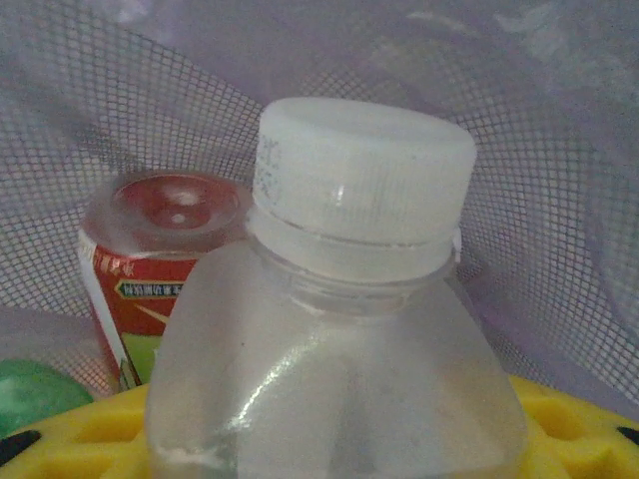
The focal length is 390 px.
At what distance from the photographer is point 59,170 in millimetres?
156

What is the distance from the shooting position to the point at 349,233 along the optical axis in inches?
2.48

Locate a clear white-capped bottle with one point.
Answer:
(344,330)

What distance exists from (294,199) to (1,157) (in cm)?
13.2

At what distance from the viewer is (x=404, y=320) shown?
6.9cm

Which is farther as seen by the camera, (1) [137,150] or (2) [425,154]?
(1) [137,150]

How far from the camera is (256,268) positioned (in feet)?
0.248

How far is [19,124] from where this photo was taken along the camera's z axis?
135 millimetres

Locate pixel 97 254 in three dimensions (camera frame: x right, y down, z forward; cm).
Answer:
(-7.3, 0.5, 12.7)

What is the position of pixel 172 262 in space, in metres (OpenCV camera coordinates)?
(-0.049, 0.008, 0.129)

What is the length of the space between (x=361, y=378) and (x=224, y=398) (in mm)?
21

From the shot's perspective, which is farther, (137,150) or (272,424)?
(137,150)

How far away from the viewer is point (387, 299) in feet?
0.222

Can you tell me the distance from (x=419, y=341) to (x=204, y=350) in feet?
0.121

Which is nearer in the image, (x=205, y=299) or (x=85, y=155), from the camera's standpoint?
(x=205, y=299)

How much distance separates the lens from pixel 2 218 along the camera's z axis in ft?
0.471

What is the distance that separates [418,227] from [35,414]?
128 mm

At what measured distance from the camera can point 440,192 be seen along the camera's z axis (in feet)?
0.212

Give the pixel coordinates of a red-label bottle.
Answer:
(151,250)
